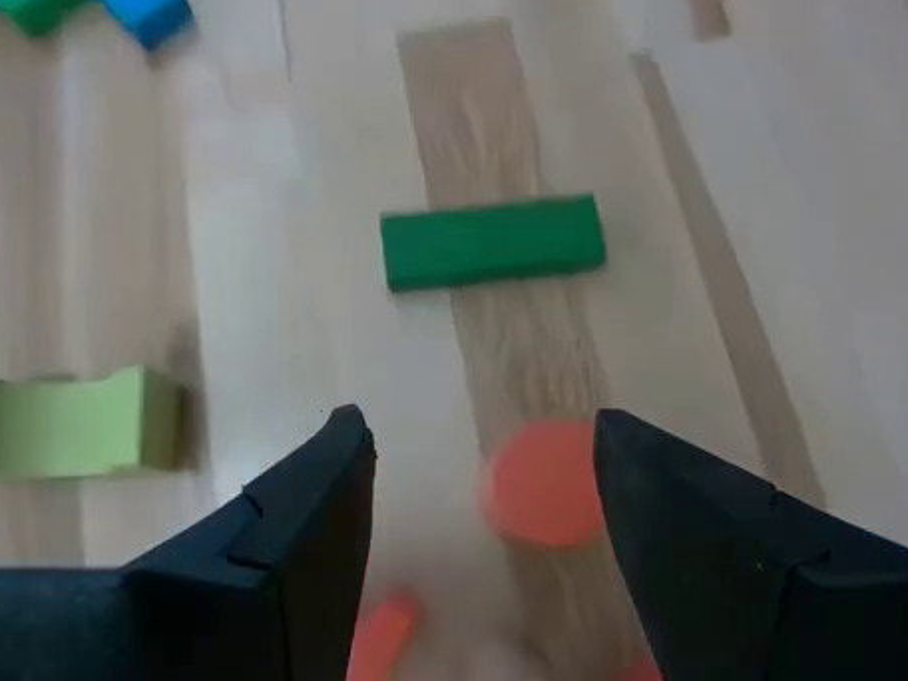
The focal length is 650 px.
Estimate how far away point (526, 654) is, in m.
0.20
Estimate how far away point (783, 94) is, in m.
0.25
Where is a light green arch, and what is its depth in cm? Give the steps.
Position in the image: (56, 423)
Opposite edges: (59, 381), (63, 479)
Span in pixels = sqrt((63 - 59)^2 + (479 - 381)^2) = 98 px
Physical span: about 3.1 cm
Depth = focal length * physical span / span in pixels = 650 * 3.1 / 98 = 20.6 cm
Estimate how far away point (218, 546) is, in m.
0.06
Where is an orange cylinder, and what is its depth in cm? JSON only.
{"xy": [542, 486], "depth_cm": 15.0}
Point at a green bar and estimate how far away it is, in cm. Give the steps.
Position in the image: (492, 241)
Opposite edges: (385, 254), (603, 230)
Span in pixels = sqrt((603 - 385)^2 + (254 - 230)^2) = 219 px
Physical span: about 7.4 cm
Depth = focal length * physical span / span in pixels = 650 * 7.4 / 219 = 22.0 cm
